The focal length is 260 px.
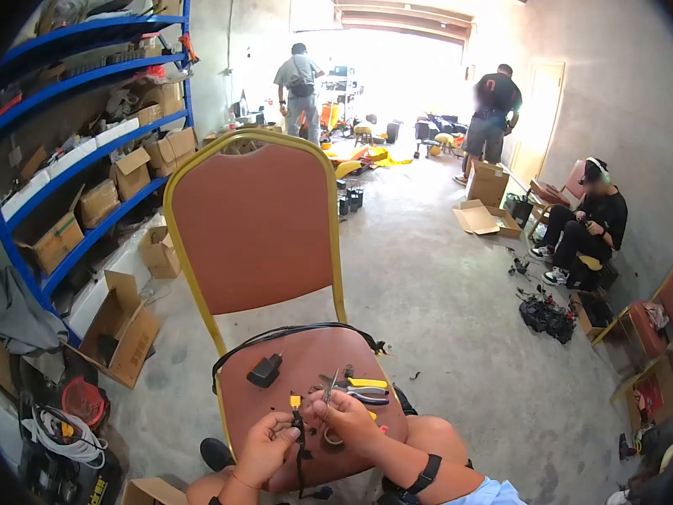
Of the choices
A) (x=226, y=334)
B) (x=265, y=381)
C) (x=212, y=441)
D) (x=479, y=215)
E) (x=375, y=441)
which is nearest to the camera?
(x=375, y=441)

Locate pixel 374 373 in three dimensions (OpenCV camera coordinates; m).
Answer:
(0.088, 0.284, 0.558)

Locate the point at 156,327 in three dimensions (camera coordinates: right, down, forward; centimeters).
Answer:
(-94.1, 38.5, 106.6)

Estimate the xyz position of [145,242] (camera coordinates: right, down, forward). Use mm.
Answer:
(-1172, -67, 1269)

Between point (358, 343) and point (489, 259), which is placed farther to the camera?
point (489, 259)

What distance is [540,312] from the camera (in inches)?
44.60

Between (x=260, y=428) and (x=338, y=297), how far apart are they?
44.5 cm

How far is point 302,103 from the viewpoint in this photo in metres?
2.460

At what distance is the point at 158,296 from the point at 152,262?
0.720 ft

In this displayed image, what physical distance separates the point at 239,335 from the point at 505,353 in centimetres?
131.2

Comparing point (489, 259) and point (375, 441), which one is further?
point (489, 259)

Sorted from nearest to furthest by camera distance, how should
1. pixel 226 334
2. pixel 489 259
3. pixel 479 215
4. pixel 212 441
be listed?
pixel 212 441
pixel 226 334
pixel 489 259
pixel 479 215

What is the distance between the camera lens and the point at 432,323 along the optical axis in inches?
47.32

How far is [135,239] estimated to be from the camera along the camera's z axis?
1.247m

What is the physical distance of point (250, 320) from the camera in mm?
1210

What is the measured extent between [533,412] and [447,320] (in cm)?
69.0

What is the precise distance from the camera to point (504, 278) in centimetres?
143.8

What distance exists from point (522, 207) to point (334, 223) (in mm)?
2064

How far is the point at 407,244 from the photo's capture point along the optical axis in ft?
5.517

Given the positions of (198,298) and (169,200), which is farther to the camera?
(198,298)

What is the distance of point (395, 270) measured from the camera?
147.4 cm

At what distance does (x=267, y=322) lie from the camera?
121.8 cm

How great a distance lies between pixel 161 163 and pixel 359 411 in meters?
1.607
